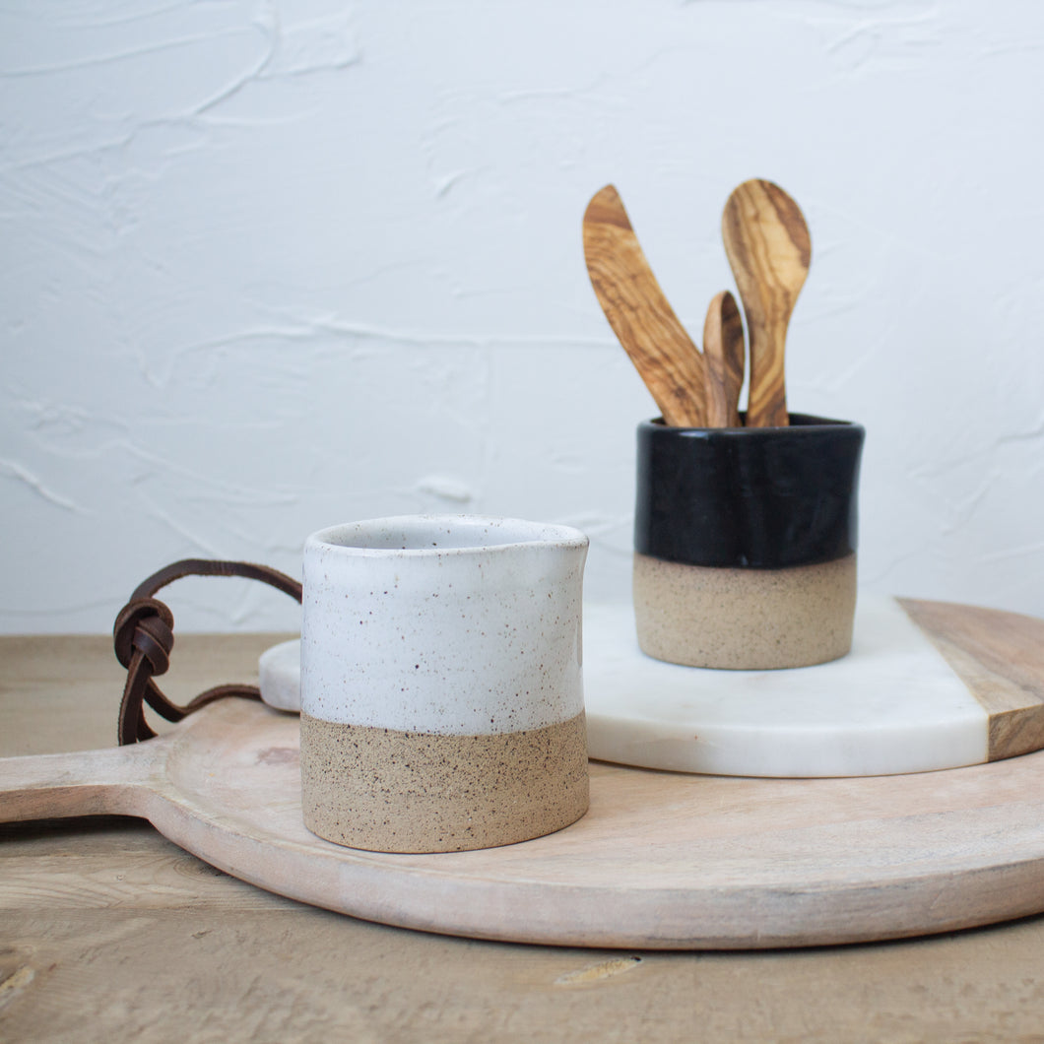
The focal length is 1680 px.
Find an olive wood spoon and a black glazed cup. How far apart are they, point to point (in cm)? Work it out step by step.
Olive wood spoon: pixel (765, 286), depth ~ 59.4 cm
Black glazed cup: pixel (747, 543), depth ~ 57.0 cm
Gap across the image ~ 9.1 cm
Depth gap = 59.4 - 57.0 = 2.4 cm
Distance = sqrt(gap across the image**2 + depth gap**2) = sqrt(9.1**2 + 2.4**2) = 9.4 cm
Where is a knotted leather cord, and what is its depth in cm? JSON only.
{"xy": [159, 642], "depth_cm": 53.5}
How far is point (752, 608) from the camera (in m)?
0.572
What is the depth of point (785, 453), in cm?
56.5
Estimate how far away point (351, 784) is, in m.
0.453
